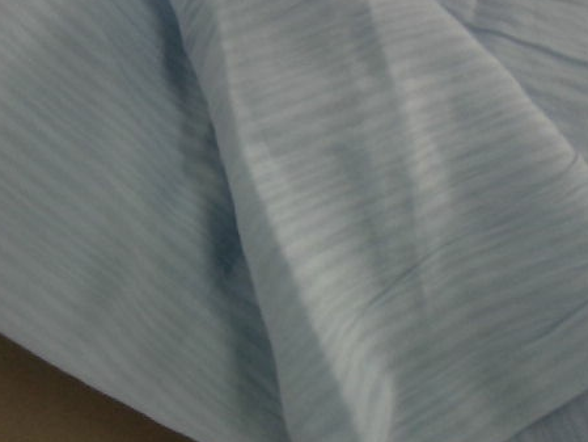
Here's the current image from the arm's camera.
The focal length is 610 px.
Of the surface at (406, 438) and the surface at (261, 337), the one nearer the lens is the surface at (406, 438).
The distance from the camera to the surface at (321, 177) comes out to 17.5cm.
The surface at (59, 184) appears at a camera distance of 18.9cm.
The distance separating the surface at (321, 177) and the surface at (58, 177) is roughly 8.3cm.
